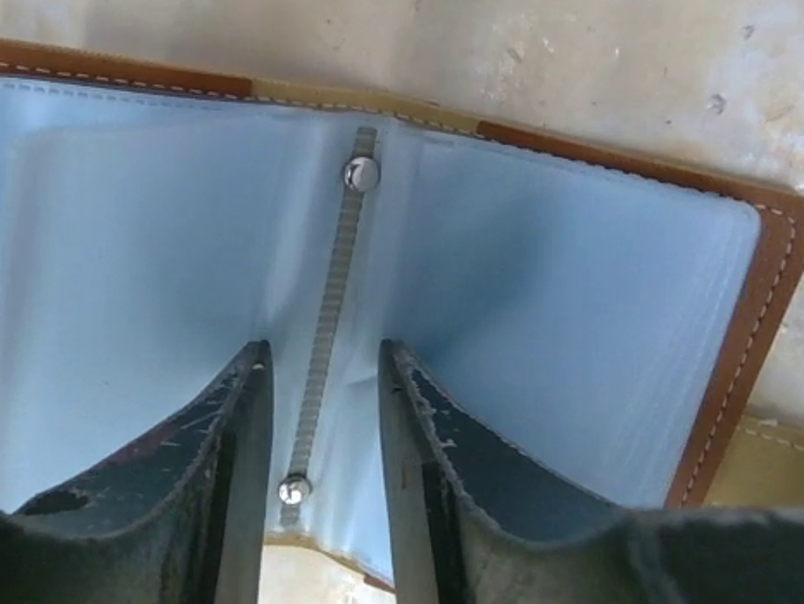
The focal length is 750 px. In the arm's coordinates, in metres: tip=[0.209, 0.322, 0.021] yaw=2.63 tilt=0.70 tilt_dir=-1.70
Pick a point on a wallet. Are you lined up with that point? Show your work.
Wallet: at (150, 213)
Spot straight below the gripper: (329, 352)
Offset right in the picture ≈ -0.028 m
Offset up in the picture ≈ 0.030 m
Picture right, in the arm's axes = (cos(yaw), sin(yaw)) = (cos(2.63), sin(2.63)) = (-0.872, 0.490)
Picture up, in the arm's axes = (-sin(yaw), cos(yaw)) = (-0.490, -0.872)
Move = offset right * picture right + offset up * picture up = -0.028 * (-0.872, 0.490) + 0.030 * (-0.490, -0.872) = (0.010, -0.040) m
New position = tip + move = (0.209, 0.322) + (0.010, -0.040) = (0.219, 0.282) m
Distance to move = sqrt(0.010^2 + (-0.040)^2) = 0.041 m
Lined up (within 0.02 m)? 0.041 >= 0.02, so no
